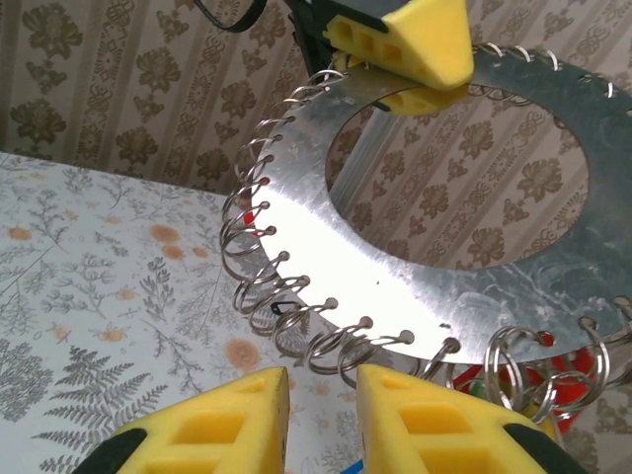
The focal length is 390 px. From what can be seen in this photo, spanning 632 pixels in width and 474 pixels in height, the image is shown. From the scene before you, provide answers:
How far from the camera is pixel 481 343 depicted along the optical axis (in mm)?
97

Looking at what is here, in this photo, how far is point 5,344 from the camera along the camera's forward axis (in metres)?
0.314

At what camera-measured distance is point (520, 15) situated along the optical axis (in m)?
0.659

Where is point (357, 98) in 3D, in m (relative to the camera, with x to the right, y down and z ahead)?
(0.016, -0.058, 0.161)

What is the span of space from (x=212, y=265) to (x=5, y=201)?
0.248 metres

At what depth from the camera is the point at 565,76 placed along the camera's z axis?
0.145 metres

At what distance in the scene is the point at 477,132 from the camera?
2.298 ft

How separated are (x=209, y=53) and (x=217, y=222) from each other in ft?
0.922

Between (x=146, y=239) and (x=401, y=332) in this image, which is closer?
(x=401, y=332)

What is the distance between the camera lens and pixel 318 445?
37.4 centimetres

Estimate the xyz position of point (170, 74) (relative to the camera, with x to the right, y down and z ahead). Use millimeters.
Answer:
(-244, -266, 627)

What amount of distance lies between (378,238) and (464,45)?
2.353 feet

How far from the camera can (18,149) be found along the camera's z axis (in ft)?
1.946

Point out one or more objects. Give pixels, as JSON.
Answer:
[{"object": "silver keyring disc", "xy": [336, 268]}]

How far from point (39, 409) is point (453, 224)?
647 millimetres

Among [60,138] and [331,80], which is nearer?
[331,80]

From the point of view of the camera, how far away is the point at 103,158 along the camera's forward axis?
0.659m

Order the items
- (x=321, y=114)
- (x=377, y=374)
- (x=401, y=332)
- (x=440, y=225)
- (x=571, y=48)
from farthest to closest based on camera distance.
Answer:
(x=440, y=225)
(x=571, y=48)
(x=321, y=114)
(x=401, y=332)
(x=377, y=374)
